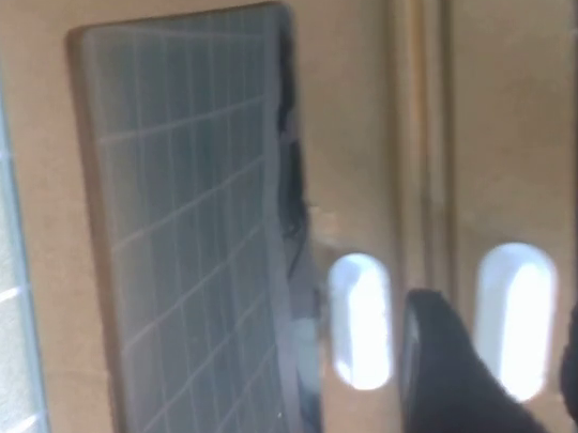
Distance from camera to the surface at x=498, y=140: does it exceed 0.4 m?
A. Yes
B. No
B.
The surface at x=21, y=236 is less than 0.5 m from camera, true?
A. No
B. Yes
B.
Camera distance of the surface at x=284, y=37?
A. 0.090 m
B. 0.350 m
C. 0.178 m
C.
